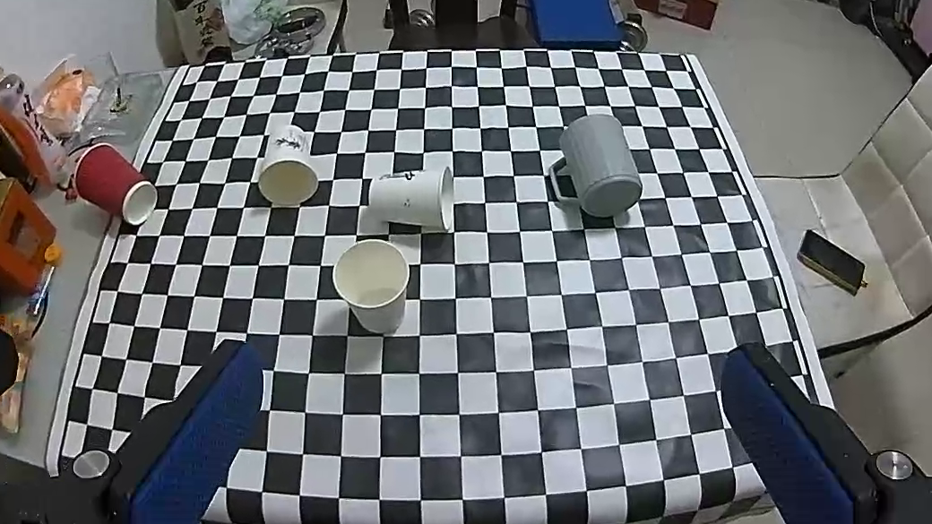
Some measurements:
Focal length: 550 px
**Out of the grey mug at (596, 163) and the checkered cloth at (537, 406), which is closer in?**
The checkered cloth

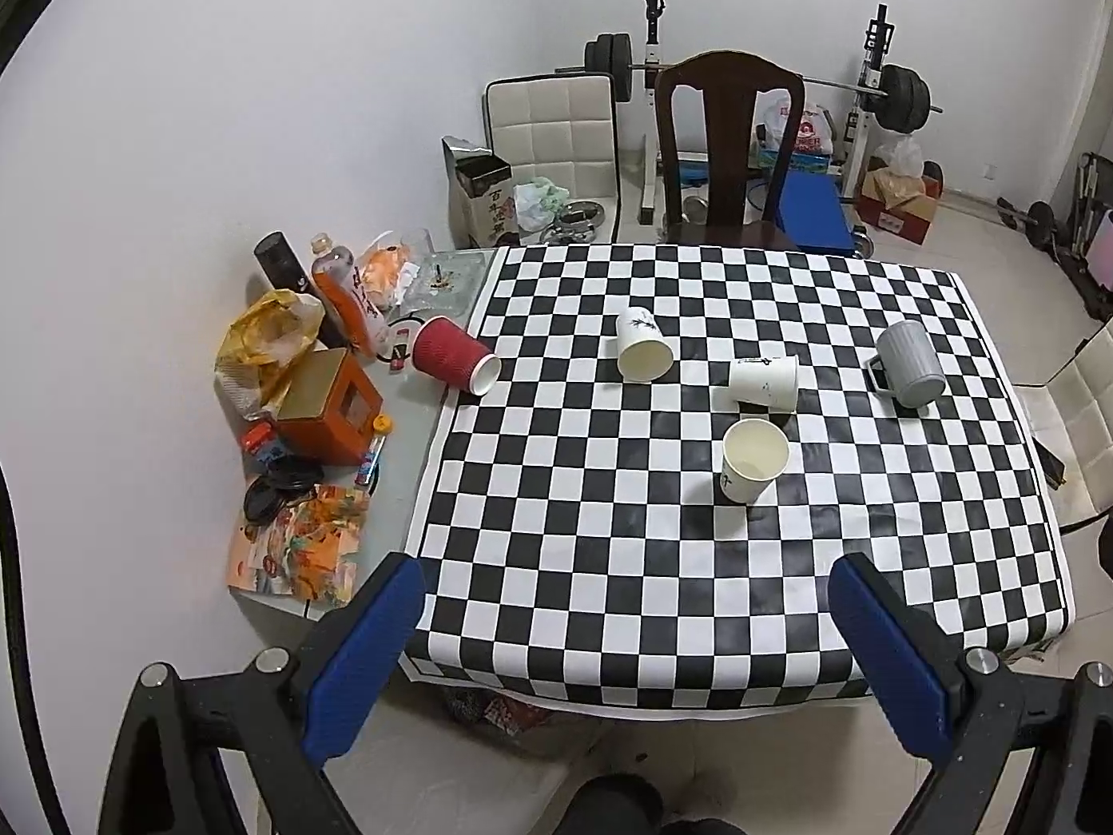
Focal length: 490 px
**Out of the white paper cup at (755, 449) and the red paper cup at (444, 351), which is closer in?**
The white paper cup

